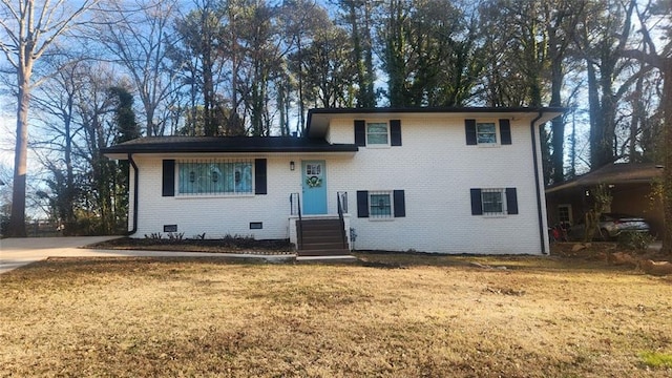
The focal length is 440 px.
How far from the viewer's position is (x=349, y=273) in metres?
8.04

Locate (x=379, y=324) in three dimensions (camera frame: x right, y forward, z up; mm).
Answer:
(455, 4586, -1419)

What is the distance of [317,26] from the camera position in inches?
1054

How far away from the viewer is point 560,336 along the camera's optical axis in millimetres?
4359

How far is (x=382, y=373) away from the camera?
343 cm

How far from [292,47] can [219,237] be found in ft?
56.9

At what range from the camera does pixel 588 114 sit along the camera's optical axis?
91.3 feet

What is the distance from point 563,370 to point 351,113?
40.0 ft

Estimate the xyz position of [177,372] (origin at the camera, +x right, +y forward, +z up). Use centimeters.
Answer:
(-120, 335, -140)

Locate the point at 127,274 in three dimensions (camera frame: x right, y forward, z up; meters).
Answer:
(-3.54, 7.46, -1.45)

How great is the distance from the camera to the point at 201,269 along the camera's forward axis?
816cm

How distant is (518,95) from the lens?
27469 millimetres

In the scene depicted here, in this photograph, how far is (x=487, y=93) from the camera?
28547mm

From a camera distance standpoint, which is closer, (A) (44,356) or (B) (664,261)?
(A) (44,356)

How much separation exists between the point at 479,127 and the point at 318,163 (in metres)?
5.92

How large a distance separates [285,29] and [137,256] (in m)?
20.5

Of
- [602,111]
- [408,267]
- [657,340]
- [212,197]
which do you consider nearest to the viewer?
[657,340]

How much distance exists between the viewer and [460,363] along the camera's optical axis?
11.9ft

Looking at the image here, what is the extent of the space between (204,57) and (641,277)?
25.3 m

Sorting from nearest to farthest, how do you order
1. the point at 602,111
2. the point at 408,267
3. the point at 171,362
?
the point at 171,362
the point at 408,267
the point at 602,111

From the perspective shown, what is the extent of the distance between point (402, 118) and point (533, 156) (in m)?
4.92

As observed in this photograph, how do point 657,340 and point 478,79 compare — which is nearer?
point 657,340
